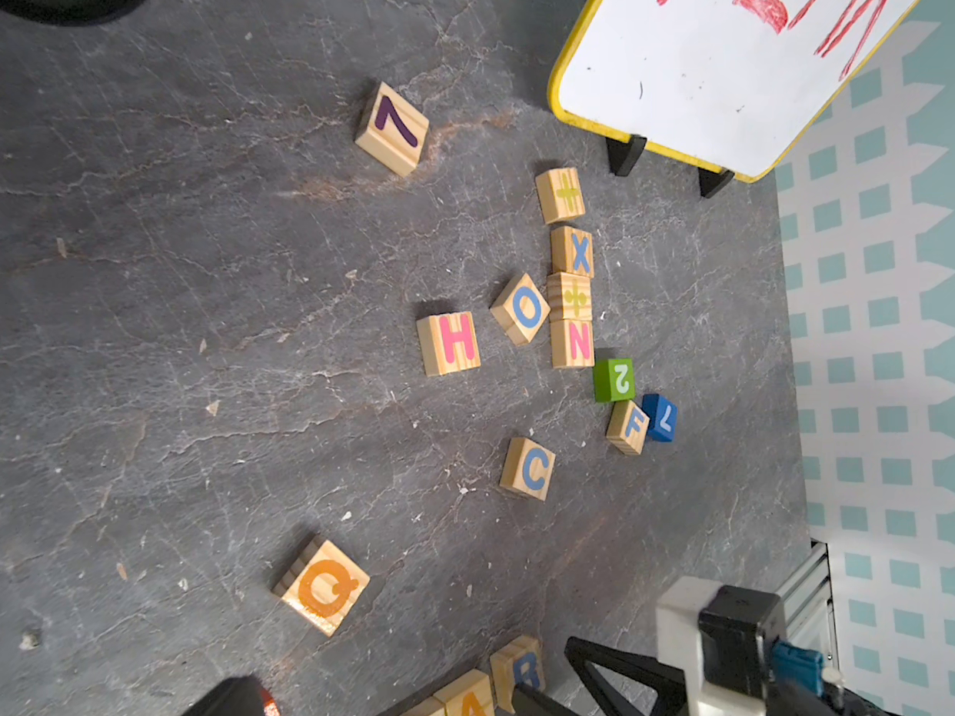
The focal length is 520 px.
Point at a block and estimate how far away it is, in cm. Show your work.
Location: (396, 129)
Endpoints: (375, 157), (412, 105)
Size in the image = √((412 - 375)² + (157 - 105)²) = 64 px
Actual size ≈ 3.4 cm
Distance from the camera = focal length · actual size / size in the image = 520 · 3.4 / 64 = 27.6 cm
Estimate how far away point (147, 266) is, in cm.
20.3
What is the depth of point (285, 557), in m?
0.234
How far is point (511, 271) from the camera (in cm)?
33.5
